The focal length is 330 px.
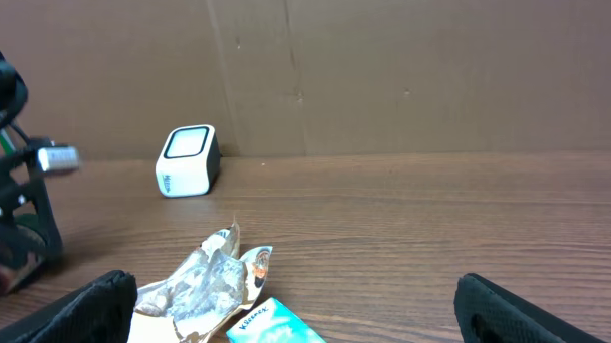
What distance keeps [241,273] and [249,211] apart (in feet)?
0.60

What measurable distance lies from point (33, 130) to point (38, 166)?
631mm

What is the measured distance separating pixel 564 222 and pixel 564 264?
0.08 meters

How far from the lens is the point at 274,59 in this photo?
1.914 ft

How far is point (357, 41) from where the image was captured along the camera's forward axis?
53.7 centimetres

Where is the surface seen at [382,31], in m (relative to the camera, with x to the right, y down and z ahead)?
(0.124, -0.225, 0.521)

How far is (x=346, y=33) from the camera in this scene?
0.54 m

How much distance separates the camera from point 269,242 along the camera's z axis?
16.42 inches

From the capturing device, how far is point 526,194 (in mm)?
443

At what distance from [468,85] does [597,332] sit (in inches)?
14.91

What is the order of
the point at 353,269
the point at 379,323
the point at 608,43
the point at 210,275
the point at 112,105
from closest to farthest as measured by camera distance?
the point at 379,323, the point at 210,275, the point at 353,269, the point at 608,43, the point at 112,105

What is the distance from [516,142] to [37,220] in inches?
26.57

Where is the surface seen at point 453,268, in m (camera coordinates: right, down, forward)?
(0.155, 0.101, 0.340)

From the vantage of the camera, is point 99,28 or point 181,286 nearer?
point 181,286

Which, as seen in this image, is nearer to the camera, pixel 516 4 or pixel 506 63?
pixel 516 4

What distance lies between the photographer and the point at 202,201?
1.757 feet

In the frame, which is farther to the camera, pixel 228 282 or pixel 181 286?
pixel 181 286

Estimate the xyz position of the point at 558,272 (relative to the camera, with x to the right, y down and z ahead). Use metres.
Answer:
(0.247, 0.099, 0.319)

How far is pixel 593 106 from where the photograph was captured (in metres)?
0.50

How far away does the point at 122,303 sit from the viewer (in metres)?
0.09

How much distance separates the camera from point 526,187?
1.501 feet

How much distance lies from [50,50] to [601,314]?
98.3cm

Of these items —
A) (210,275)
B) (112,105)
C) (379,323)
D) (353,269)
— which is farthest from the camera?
(112,105)
